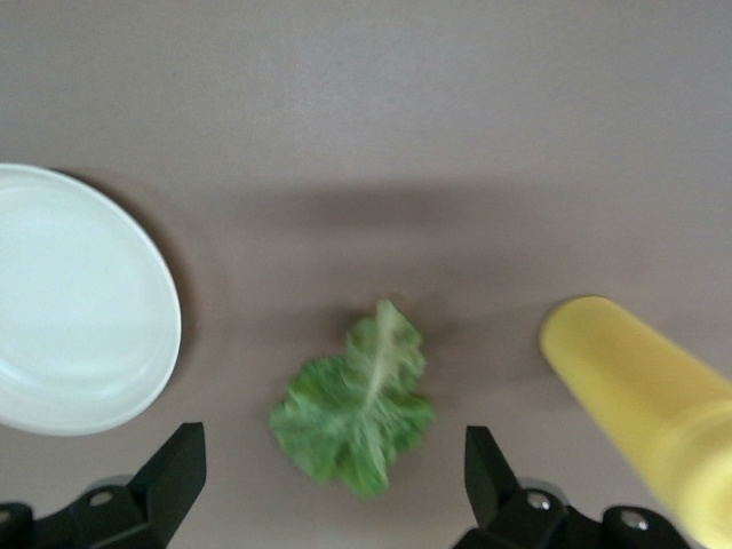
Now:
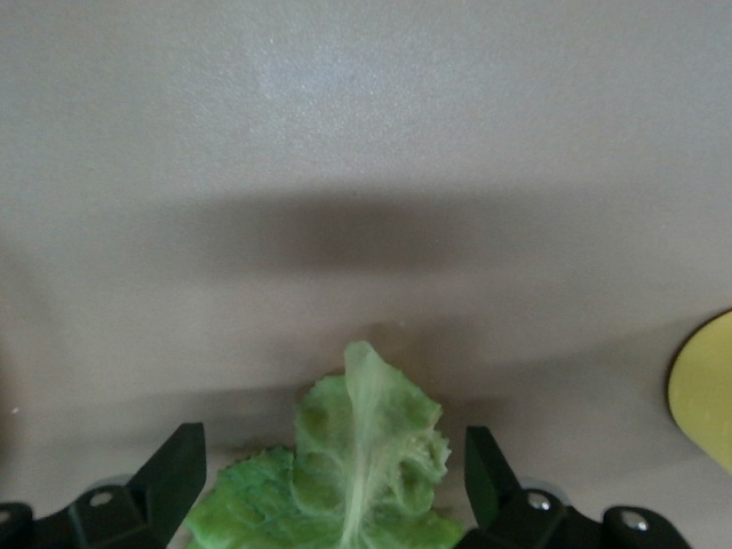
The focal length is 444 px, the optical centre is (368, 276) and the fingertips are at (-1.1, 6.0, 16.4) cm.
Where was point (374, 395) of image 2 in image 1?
[390, 326]
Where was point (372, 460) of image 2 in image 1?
[385, 360]
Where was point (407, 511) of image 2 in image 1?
[401, 390]
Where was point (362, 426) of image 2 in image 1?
[382, 342]
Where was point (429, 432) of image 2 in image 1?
[415, 349]
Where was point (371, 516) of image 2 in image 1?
[382, 391]
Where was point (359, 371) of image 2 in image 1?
[384, 314]
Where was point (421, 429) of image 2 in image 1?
[411, 346]
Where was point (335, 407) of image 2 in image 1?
[369, 334]
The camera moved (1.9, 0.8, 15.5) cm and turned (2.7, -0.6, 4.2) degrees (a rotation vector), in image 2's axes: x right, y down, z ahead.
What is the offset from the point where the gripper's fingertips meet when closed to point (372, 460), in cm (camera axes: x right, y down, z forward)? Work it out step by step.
Same point in image 1: (385, 360)
Lens distortion: small
Without the rotation = (385, 360) rotated by (-2.7, 0.6, -4.2) degrees = (397, 380)
Shift in y = 380 - 460 = -80 px
Pixels from centre = 380 - 276 = 104 px
Depth = (focal length * move down - pixels from centre * move ahead) / shift = (444 * 0.8 - 104 * 15.5) / (-80) = (355.2 - 1612) / (-80) = -1256.8 / (-80) = 15.7 cm
Right of the camera = (x - centre x) * depth / focal length = (372 - 368) * 15.7 / 444 = 0.1 cm
Down from the camera = (y - centre y) * depth / focal length = (460 - 276) * 15.7 / 444 = 6.5 cm
From the fingertips = (right, down, depth) - fingertips = (0.1, 6.5, 15.7) - (-1.1, 6.0, 16.4) = (1.2, 0.5, -0.7) cm
Would closing now pinch that exact spot? yes
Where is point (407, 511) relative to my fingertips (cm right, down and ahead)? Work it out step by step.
Same point in image 1: (401, 390)
Lens distortion: small
Without the rotation = (401, 390) rotated by (-2.7, 0.6, -4.2) degrees = (415, 410)
Shift in y = 410 - 511 = -101 px
Pixels from centre = 410 - 276 = 134 px
Depth = (focal length * move down - pixels from centre * move ahead) / shift = (444 * 0.8 - 134 * 15.5) / (-101) = (355.2 - 2077) / (-101) = -1721.8 / (-101) = 17.0 cm
Right of the camera = (x - centre x) * depth / focal length = (407 - 368) * 17.0 / 444 = 1.5 cm
Down from the camera = (y - centre y) * depth / focal length = (511 - 276) * 17.0 / 444 = 9.0 cm
From the fingertips = (right, down, depth) - fingertips = (1.5, 9.0, 17.0) - (-1.1, 6.0, 16.4) = (2.6, 3.0, 0.6) cm
Would closing now pinch that exact spot? no
